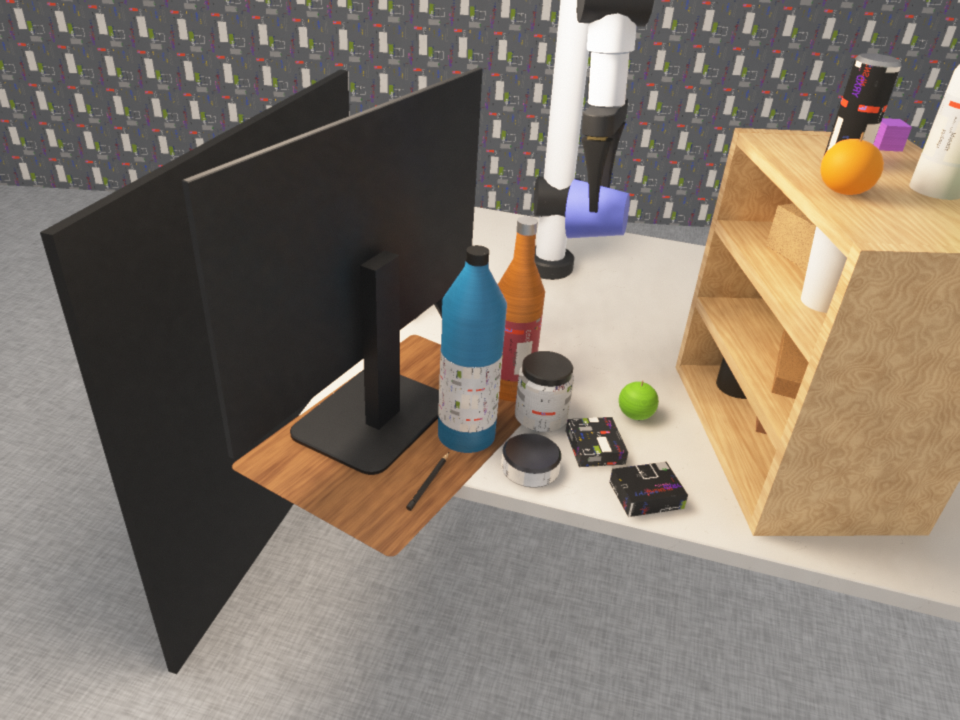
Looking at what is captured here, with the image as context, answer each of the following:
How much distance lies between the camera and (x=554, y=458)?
3.553 ft

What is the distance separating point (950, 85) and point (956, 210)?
143 millimetres

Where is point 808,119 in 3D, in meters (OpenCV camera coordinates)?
(1.439, -1.054, 3.346)

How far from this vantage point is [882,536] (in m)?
1.044

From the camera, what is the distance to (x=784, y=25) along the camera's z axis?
123.25 inches

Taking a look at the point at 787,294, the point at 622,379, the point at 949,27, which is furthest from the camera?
the point at 949,27

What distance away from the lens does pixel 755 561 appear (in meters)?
1.006

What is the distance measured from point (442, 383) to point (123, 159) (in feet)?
9.921

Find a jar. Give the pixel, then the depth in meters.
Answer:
(544, 391), 1.132 meters

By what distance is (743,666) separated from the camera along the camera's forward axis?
5.546 ft

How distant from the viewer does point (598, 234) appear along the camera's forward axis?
1105 millimetres

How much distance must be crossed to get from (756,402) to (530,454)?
31.5 centimetres

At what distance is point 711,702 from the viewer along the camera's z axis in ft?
5.297

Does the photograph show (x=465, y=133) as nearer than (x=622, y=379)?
Yes

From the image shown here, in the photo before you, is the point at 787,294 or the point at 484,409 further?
the point at 484,409

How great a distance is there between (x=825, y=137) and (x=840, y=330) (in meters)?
0.398

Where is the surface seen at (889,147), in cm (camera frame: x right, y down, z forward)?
(57.0, -29.6, 106.3)

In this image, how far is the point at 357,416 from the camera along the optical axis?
117.3cm

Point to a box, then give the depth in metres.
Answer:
(596, 442), 1.132 metres
